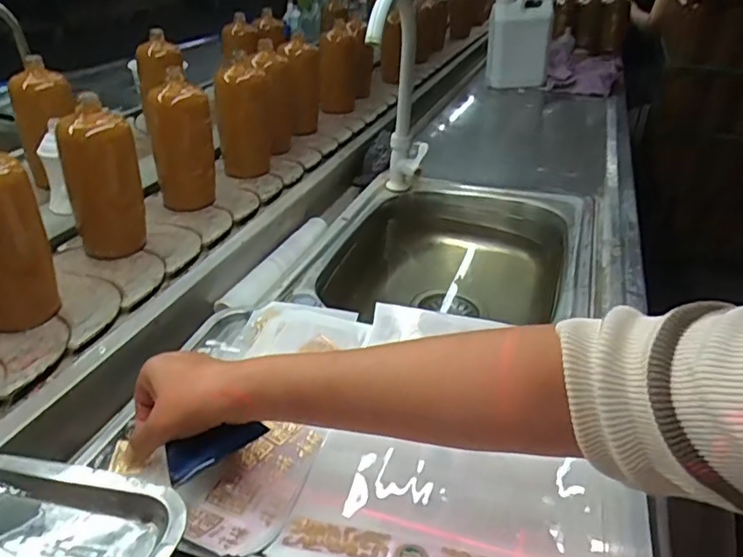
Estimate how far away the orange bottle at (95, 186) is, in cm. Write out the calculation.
Opposite edges: (84, 91), (120, 258)
True span ≈ 20.6 cm
Apparent span = √((120 − 84)² + (258 − 91)²) = 171 px
Focal length ≈ 580 px
Depth = focal length × true span ÷ apparent span = 580 × 20.6 ÷ 171 = 69.9 cm
